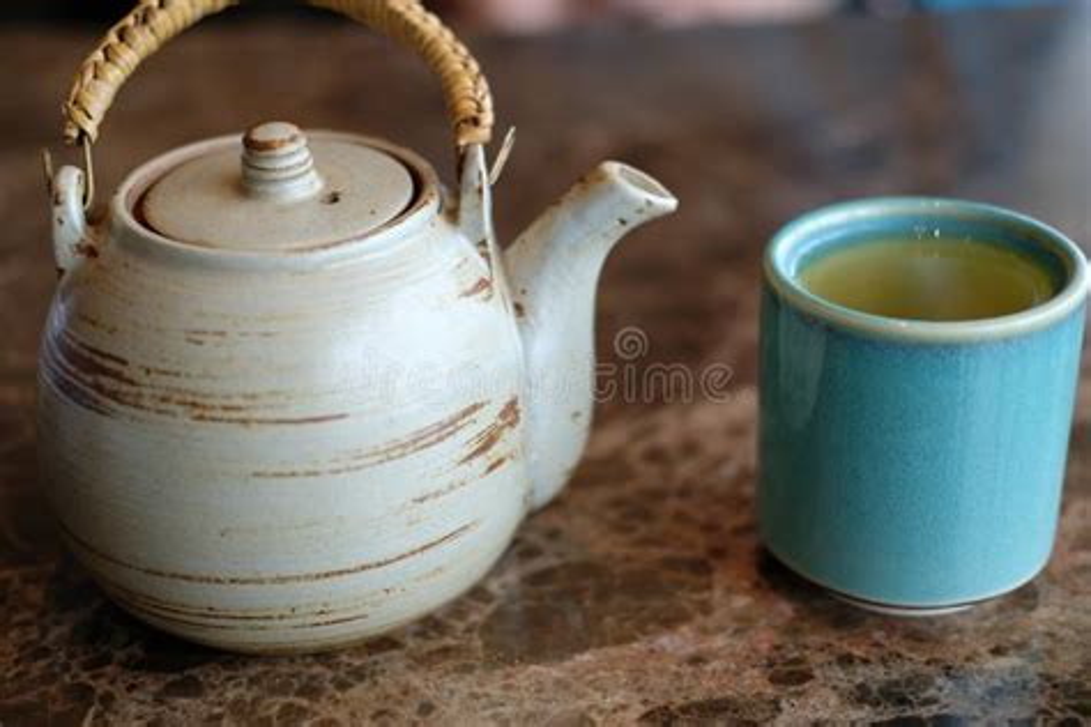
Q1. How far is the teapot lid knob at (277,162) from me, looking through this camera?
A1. ~0.563 m

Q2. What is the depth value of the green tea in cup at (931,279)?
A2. ~0.621 m

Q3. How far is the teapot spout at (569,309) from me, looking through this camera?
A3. ~0.599 m

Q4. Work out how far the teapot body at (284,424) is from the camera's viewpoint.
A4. ~0.541 m

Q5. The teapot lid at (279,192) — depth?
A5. ~0.566 m

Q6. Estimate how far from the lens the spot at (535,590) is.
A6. ~0.617 m

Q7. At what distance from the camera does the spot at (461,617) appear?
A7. ~0.607 m

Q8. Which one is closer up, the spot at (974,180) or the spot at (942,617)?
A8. the spot at (942,617)

